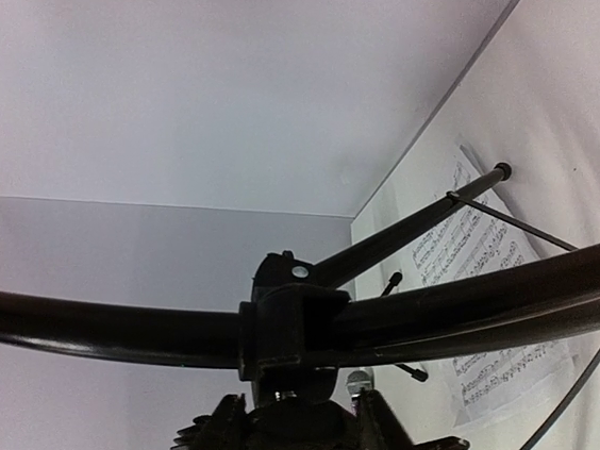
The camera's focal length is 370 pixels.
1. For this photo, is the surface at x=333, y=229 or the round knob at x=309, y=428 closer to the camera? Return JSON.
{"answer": "round knob at x=309, y=428"}
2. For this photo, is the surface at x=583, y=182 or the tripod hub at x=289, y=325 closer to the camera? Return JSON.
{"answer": "tripod hub at x=289, y=325"}
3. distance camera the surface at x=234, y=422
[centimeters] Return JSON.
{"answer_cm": 8}
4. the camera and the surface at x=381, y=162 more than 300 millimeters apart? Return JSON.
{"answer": true}
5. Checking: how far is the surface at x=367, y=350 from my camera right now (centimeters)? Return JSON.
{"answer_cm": 9}
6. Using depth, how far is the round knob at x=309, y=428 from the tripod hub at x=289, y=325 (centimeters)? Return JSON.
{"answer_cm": 3}
